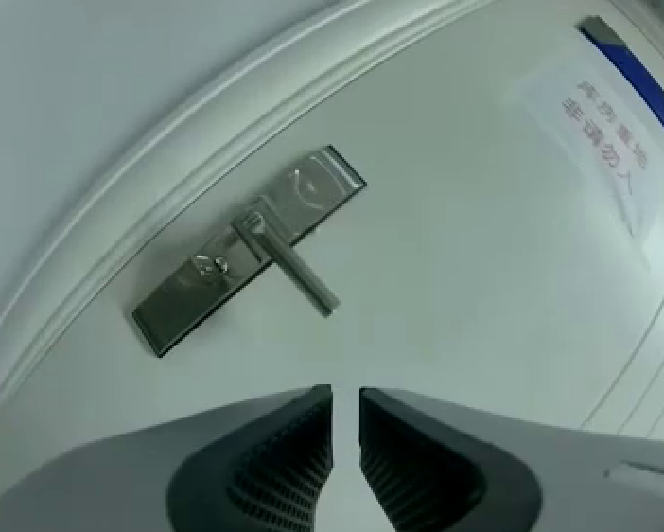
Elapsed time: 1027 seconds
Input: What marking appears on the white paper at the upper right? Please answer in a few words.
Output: Red Chinese characters
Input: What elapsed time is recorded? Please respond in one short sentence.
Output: The recorded elapsed time is 1027 seconds.
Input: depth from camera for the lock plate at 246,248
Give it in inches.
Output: 12.6
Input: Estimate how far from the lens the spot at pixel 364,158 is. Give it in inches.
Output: 13.2
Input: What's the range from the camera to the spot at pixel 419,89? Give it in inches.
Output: 13.6
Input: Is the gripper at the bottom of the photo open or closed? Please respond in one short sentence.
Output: The gripper is slightly open, with a narrow gap between its fingers.
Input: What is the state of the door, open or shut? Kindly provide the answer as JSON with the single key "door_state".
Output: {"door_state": "shut"}
